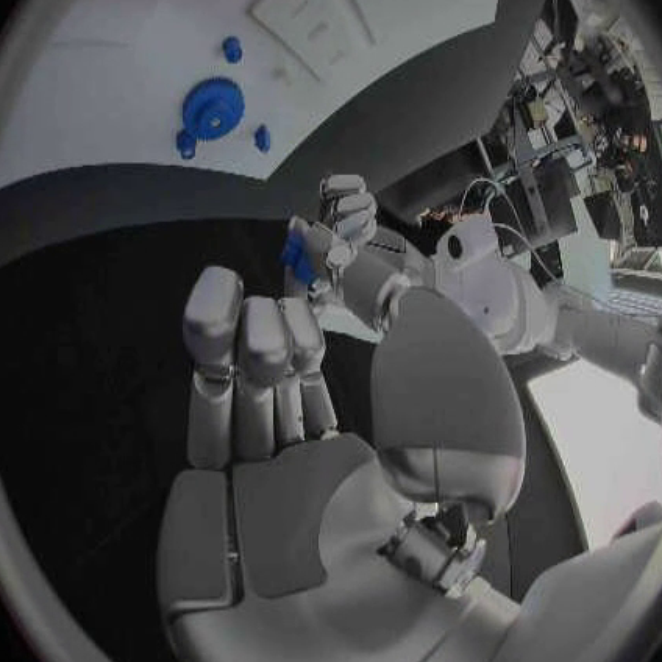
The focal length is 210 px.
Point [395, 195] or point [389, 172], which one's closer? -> point [389, 172]
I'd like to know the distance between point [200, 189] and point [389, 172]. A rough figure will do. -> ~506 mm
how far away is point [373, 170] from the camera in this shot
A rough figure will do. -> ~486 mm
